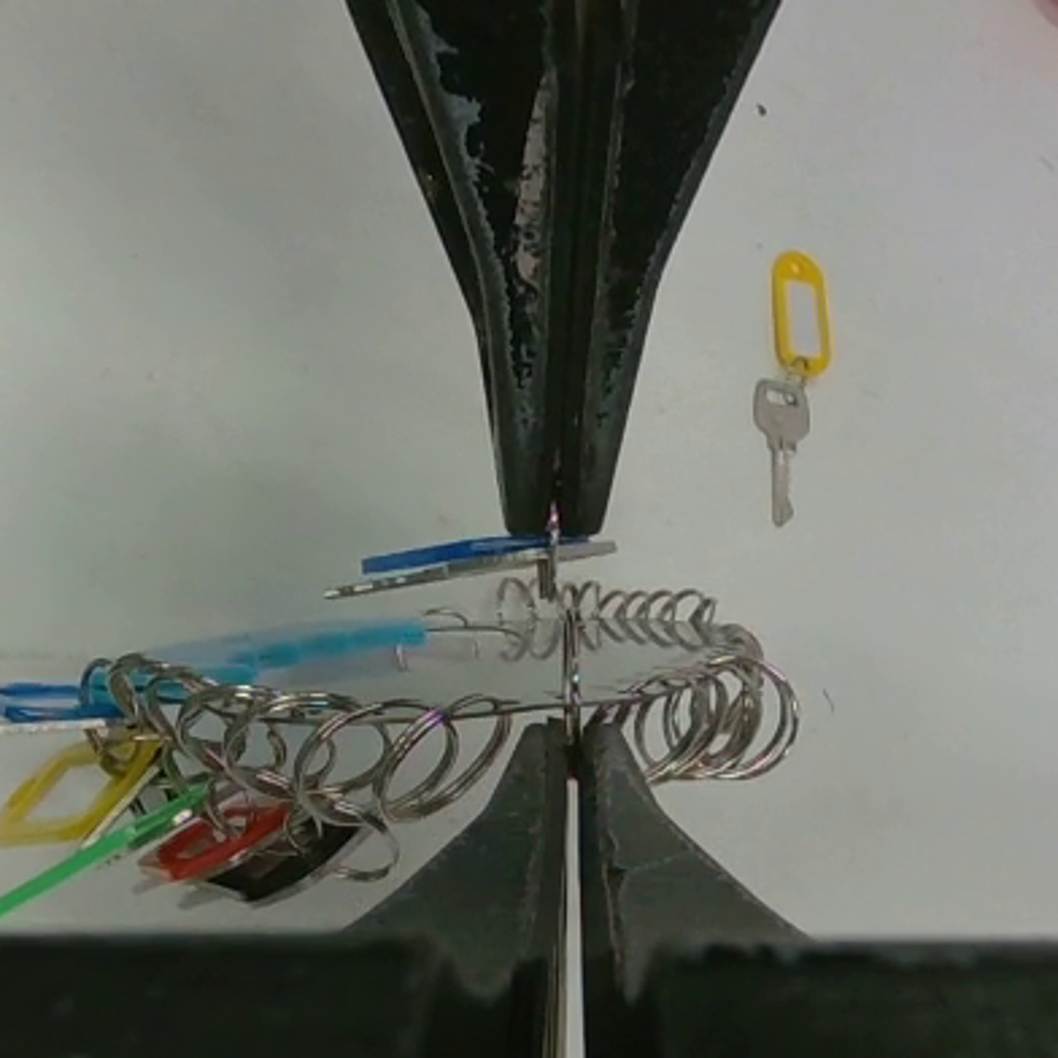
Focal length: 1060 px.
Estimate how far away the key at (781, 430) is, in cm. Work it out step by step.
Actual span ≈ 5.4 cm
Edge pixels: (781, 379), (781, 524)
Span in the image = 524 − 379 = 145 px
Depth = focal length × actual span / span in the image = 1060 × 5.4 / 145 = 39.5 cm
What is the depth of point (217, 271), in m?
0.275
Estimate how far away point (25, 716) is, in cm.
23.8
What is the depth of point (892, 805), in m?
0.389
